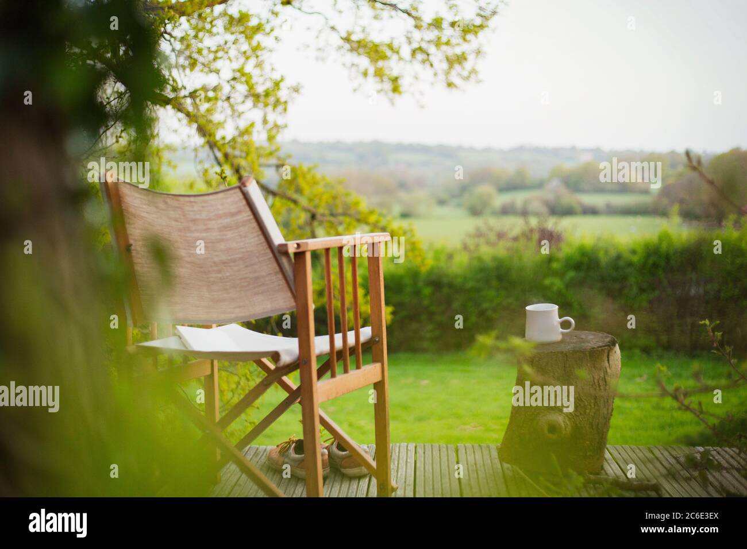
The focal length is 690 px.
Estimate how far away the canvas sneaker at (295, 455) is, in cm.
260.7
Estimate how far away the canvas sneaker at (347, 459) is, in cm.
251.6
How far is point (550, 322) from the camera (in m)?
2.55
